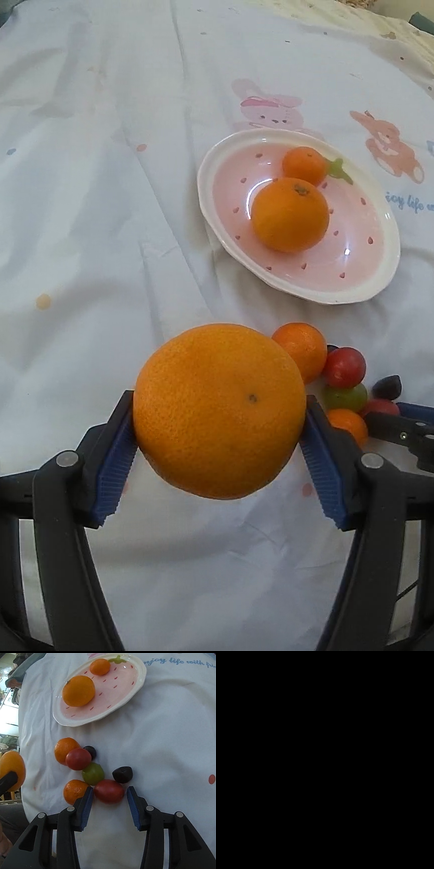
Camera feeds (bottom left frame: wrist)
Input: 16 millimeters wide hole, the red tomato located at (109, 791) pass or not
Answer yes or no.
Output: no
